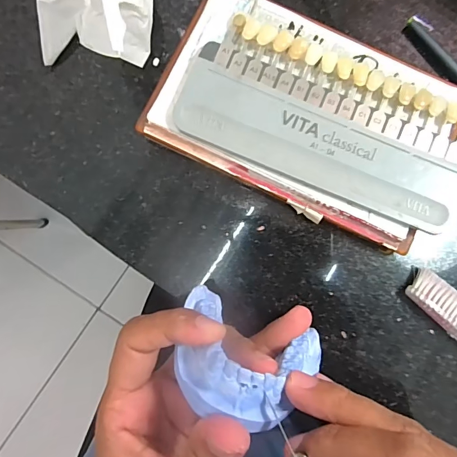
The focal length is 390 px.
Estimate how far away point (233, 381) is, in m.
0.16
